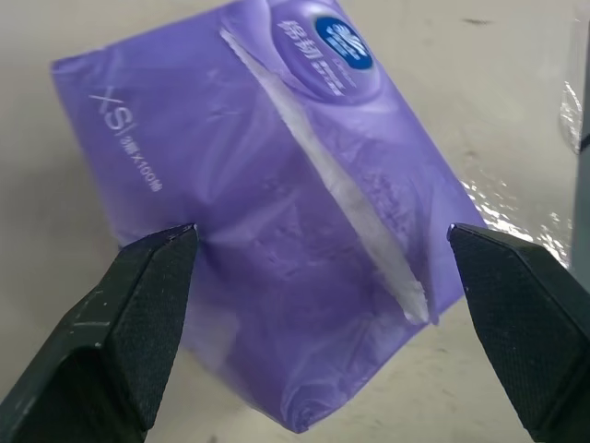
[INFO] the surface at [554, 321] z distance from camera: 61 mm
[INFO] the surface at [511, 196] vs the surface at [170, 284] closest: the surface at [170, 284]
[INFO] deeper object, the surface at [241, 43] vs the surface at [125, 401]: the surface at [241, 43]
